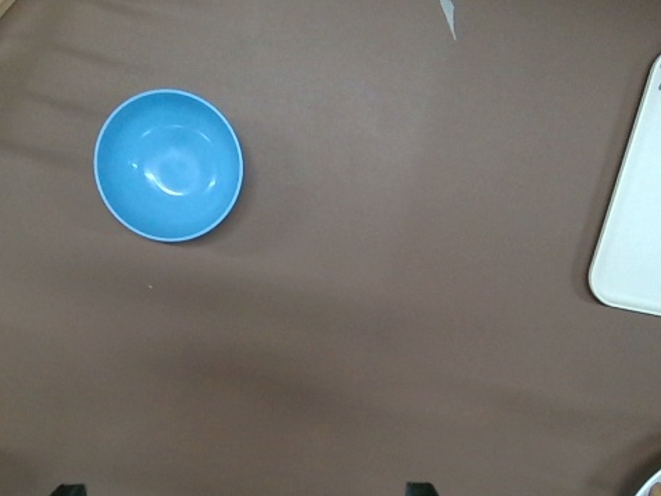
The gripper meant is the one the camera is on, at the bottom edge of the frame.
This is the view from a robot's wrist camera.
Question: how much to nudge the hand left or right for the blue bowl at column 168, row 163
Answer: Left 10.1 centimetres

Question: Depth of the blue bowl at column 168, row 163 from the viewer?
Answer: Around 52.3 centimetres

